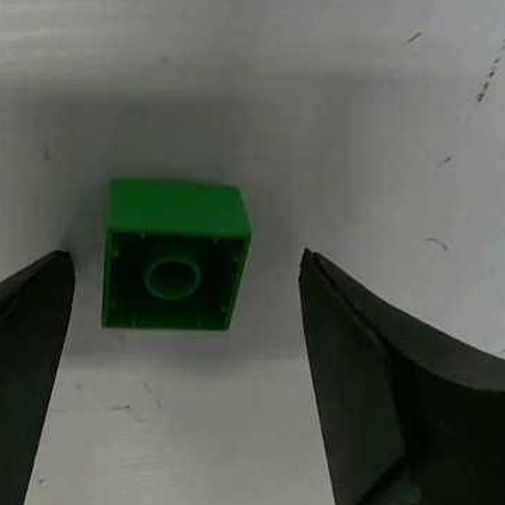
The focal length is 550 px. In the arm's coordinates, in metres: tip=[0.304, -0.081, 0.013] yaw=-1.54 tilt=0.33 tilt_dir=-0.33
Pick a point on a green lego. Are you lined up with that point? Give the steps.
Green lego: pixel (177, 235)
Going straight down, the gripper lands at: (185, 263)
Offset right in the picture ≈ -0.002 m
Offset up in the picture ≈ 0.019 m
Picture right, in the arm's axes = (cos(yaw), sin(yaw)) = (cos(-1.54), sin(-1.54)) = (0.031, -1.000)
Picture up, in the arm's axes = (-sin(yaw), cos(yaw)) = (1.000, 0.031)
Move = offset right * picture right + offset up * picture up = -0.002 * (0.031, -1.000) + 0.019 * (1.000, 0.031) = (0.019, 0.003) m
New position = tip + move = (0.304, -0.081) + (0.019, 0.003) = (0.323, -0.078) m
Length of the move = sqrt(0.019^2 + 0.003^2) = 0.019 m
Lined up (within 0.02 m)? 0.019 < 0.02, so yes
